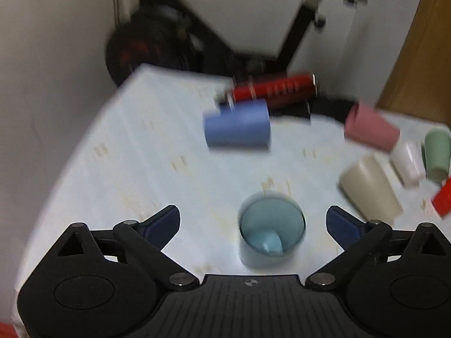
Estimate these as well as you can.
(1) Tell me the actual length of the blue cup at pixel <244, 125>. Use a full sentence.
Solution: The longest side of the blue cup at pixel <244, 125> is approximately 10.3 cm.
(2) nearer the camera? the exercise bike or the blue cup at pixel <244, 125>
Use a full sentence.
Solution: Of the blue cup at pixel <244, 125> and the exercise bike, the one nearer the lens is the blue cup.
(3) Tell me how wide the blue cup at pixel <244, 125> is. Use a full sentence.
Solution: To fit around the blue cup at pixel <244, 125>, the fingers should spread 6.6 cm.
